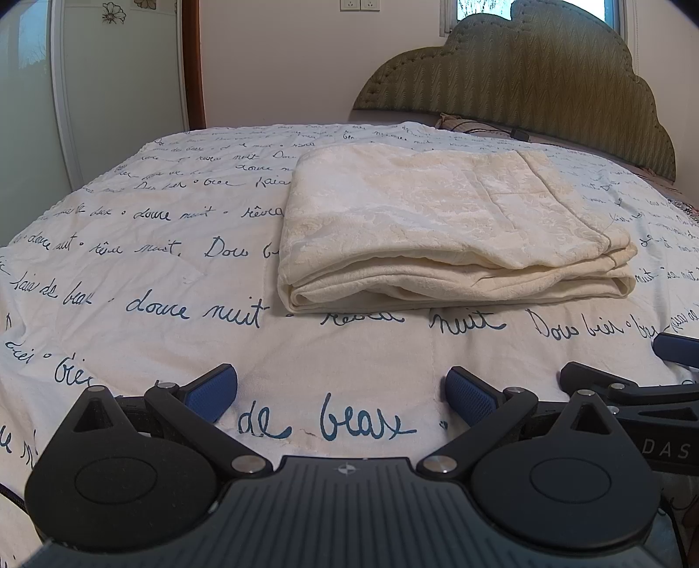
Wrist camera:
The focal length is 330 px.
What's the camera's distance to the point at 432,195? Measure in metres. 0.251 metres.
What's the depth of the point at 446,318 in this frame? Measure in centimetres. 17.5 centimetres.
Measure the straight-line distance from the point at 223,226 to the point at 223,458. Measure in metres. 0.231 metres.
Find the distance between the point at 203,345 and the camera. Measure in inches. 6.1 inches.
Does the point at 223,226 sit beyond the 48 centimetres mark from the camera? No.
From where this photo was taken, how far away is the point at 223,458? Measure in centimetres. 6.2 centimetres.
